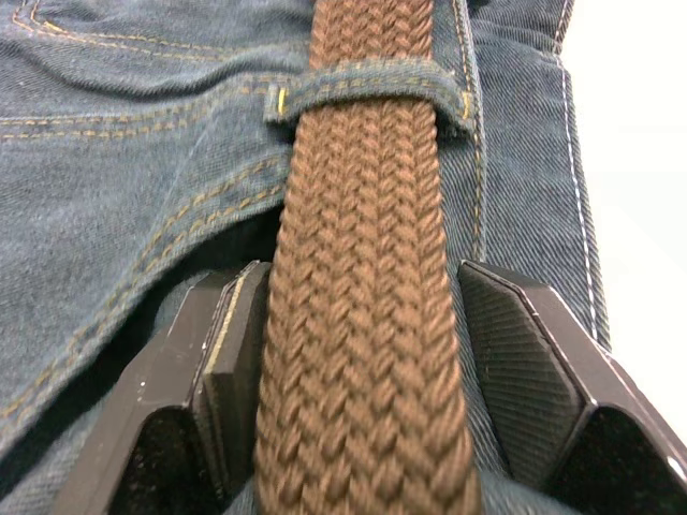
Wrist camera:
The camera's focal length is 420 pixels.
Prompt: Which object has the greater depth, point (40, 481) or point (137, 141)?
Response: point (137, 141)

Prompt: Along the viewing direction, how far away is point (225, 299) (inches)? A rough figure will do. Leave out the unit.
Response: 3

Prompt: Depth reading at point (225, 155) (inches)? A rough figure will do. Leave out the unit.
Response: 4

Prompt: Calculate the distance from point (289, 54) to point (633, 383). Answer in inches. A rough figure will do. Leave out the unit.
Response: 4

